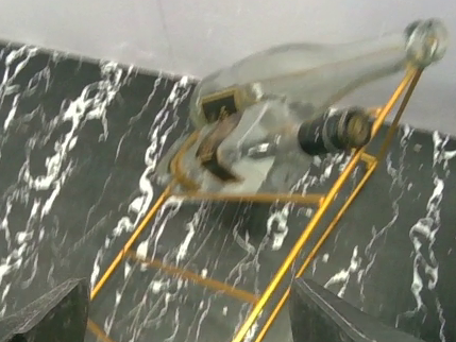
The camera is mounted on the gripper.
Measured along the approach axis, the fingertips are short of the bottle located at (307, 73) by 28.2 cm.
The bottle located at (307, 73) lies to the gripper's right.
